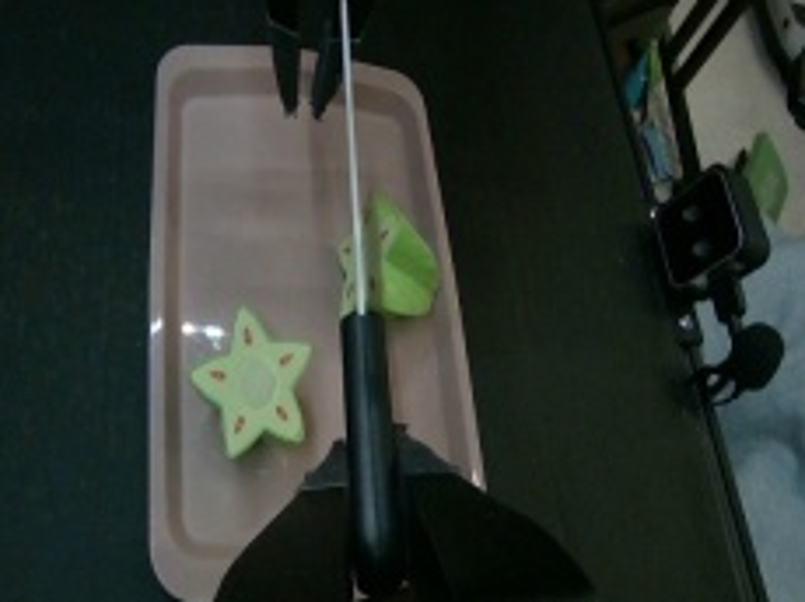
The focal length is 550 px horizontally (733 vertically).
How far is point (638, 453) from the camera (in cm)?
29.0
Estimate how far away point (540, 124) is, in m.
0.34
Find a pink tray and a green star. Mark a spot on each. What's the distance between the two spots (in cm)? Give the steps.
Pink tray: pixel (194, 138), depth ≈ 28.3 cm
Green star: pixel (257, 383), depth ≈ 22.4 cm
Difference in the image plane ≈ 10.5 cm
Depth difference = 28.3 − 22.4 = 5.9 cm
Distance = √(difference in the image plane² + depth difference²) = √(10.5² + 5.9²) = 12.0 cm
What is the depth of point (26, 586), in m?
0.21
